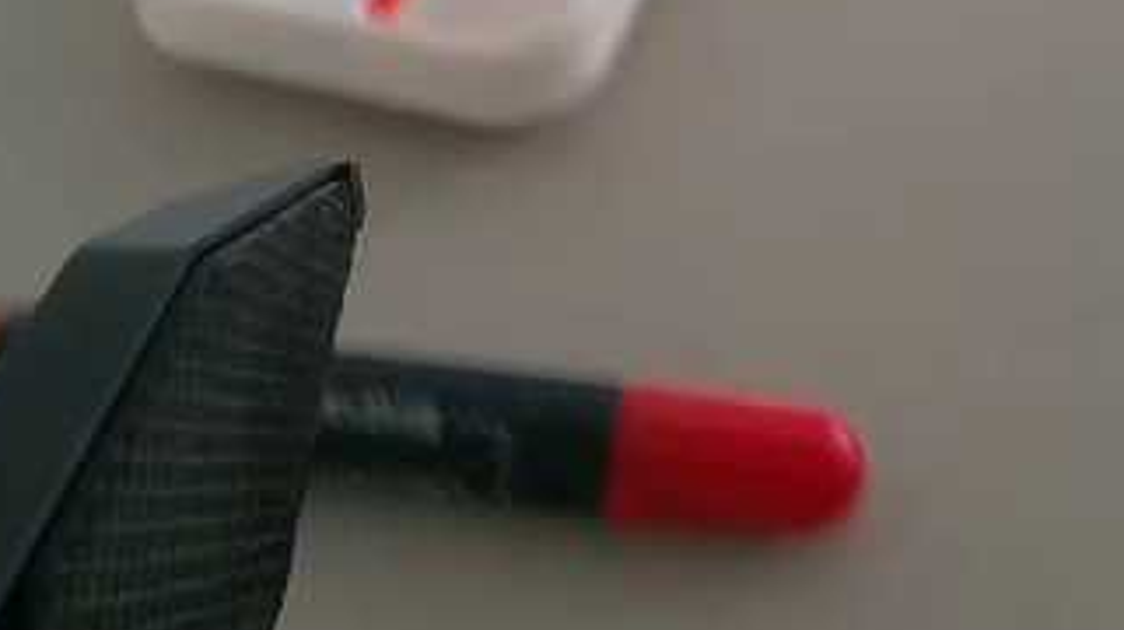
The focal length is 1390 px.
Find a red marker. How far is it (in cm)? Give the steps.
Position in the image: (639, 456)
Edge pixels: (584, 513), (598, 384)
Size in pixels = √((598 − 584)² + (513 − 384)²) = 130 px
Physical size ≈ 1.6 cm
Depth = focal length × physical size / size in pixels = 1390 × 1.6 / 130 = 17.1 cm
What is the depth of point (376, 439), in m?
0.172
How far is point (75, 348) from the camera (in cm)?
6.9
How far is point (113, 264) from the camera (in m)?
0.077
